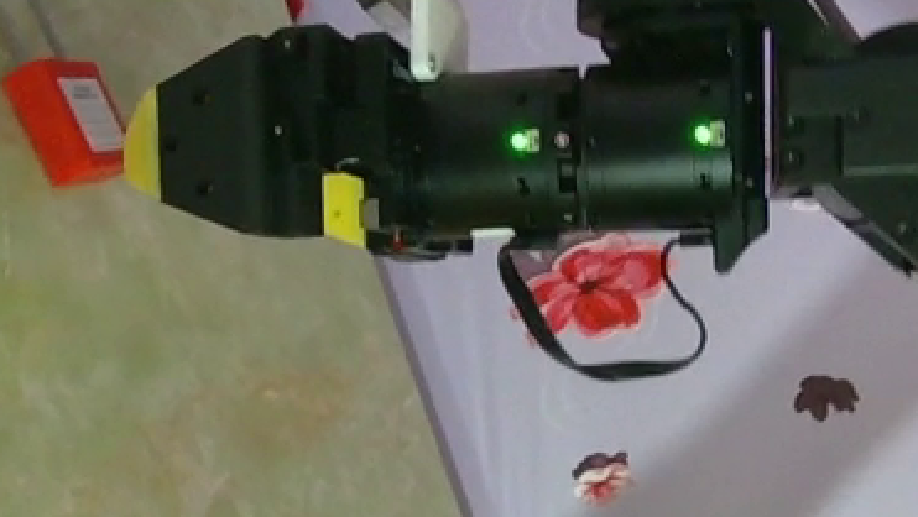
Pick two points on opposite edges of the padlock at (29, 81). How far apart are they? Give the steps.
Actual size ≈ 2.9 cm
Edge pixels: (5, 94), (74, 60)
Size in pixels = √((74 − 5)² + (94 − 60)²) = 77 px
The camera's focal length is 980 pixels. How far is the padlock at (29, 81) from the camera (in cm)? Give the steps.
Depth = focal length × actual size / size in pixels = 980 × 2.9 / 77 = 36.9 cm
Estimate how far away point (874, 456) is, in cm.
66.3
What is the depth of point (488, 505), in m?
0.728
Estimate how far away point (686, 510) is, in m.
0.693
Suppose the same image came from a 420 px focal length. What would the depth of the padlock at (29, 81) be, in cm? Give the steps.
Depth = focal length × actual size / size in pixels = 420 × 2.9 / 77 = 15.8 cm
